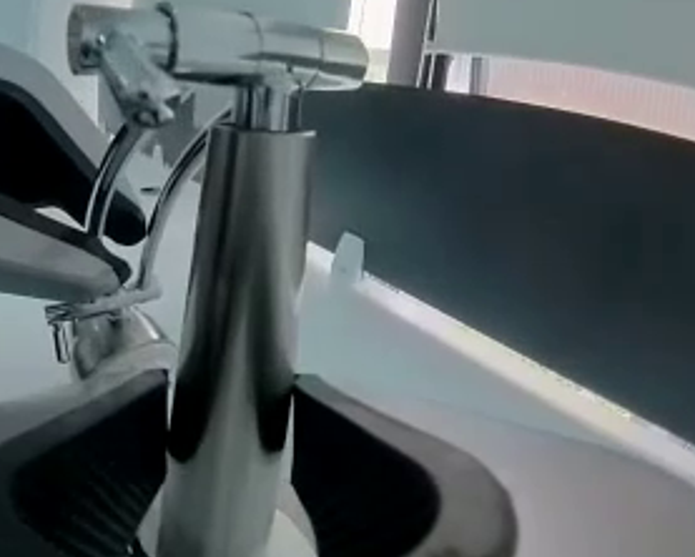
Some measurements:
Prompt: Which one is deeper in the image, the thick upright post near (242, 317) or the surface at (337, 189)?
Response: I'd go with the surface at (337, 189).

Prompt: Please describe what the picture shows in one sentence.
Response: The picture shows a close view of a shiny metal post with a horizontal cylindrical piece on top, with parts of a gripper in the foreground and a large dark panel behind on the right.

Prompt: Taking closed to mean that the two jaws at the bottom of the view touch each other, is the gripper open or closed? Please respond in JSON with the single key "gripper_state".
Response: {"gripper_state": "open"}

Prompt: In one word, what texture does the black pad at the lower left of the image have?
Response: Ridged

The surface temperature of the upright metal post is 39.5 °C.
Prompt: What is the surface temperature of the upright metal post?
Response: 39.5 °C

